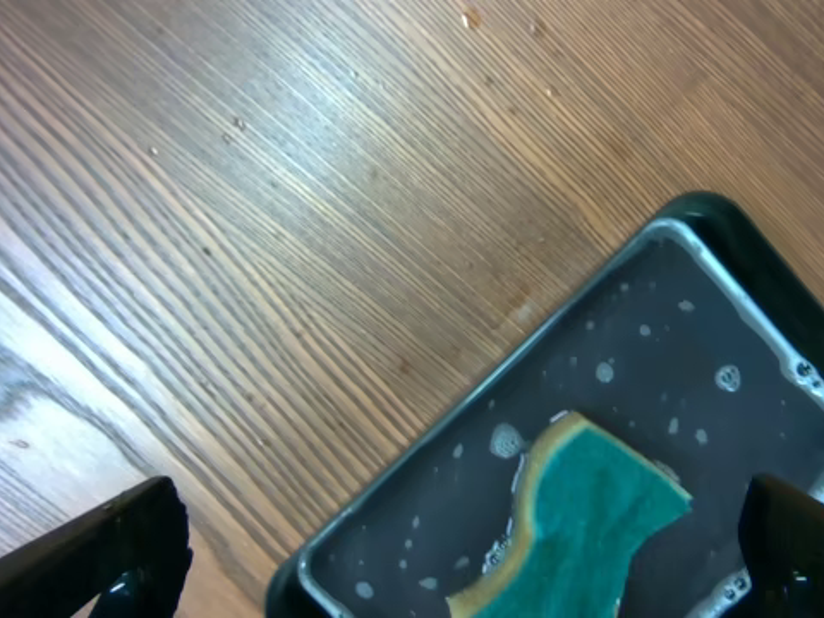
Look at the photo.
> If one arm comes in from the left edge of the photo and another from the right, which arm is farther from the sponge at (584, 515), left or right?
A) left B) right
A
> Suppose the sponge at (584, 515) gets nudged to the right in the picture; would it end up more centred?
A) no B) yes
A
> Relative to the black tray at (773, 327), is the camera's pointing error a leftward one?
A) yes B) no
A
